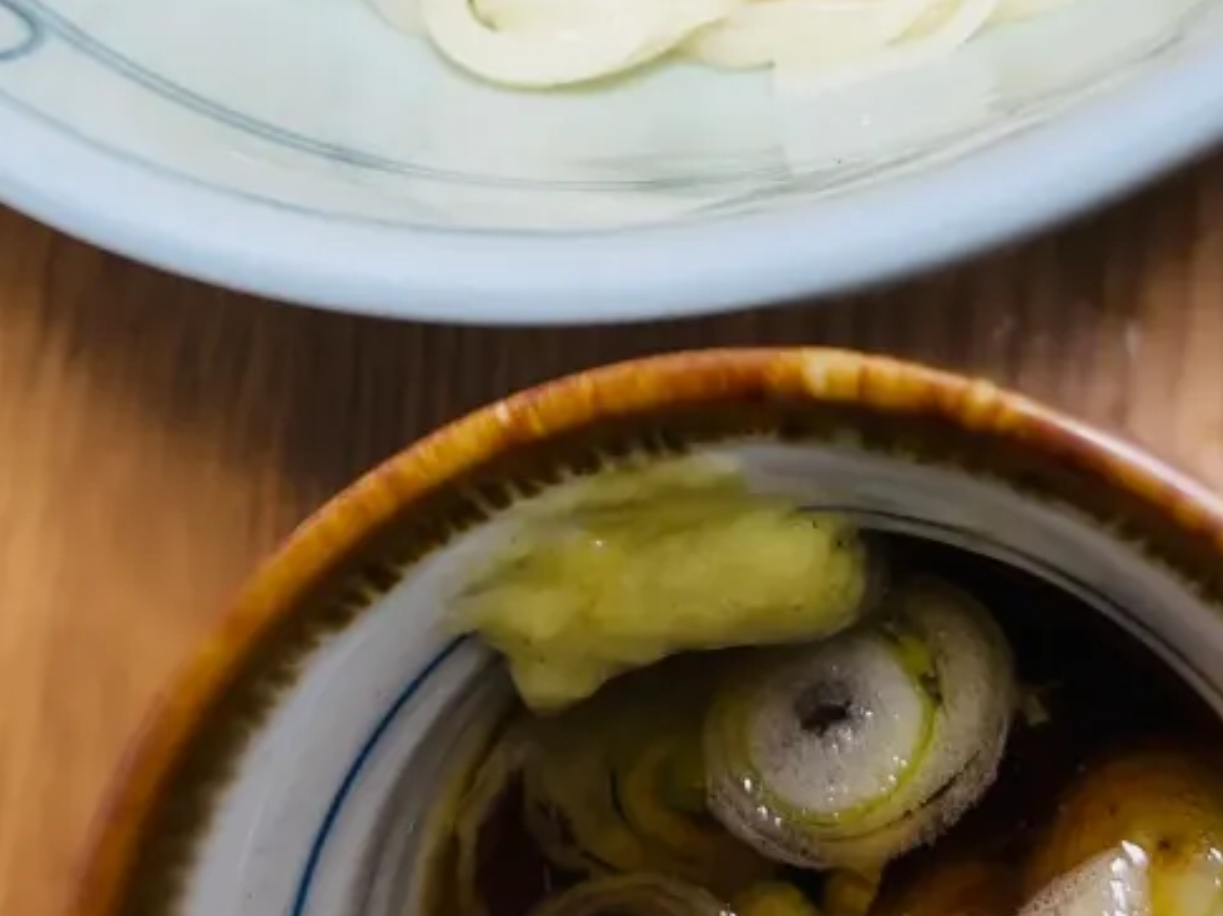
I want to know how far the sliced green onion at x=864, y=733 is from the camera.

18.5 centimetres

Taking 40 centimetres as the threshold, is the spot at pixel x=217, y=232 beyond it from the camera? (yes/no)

No

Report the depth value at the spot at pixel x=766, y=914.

18.9 centimetres

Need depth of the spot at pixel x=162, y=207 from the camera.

17.2 centimetres

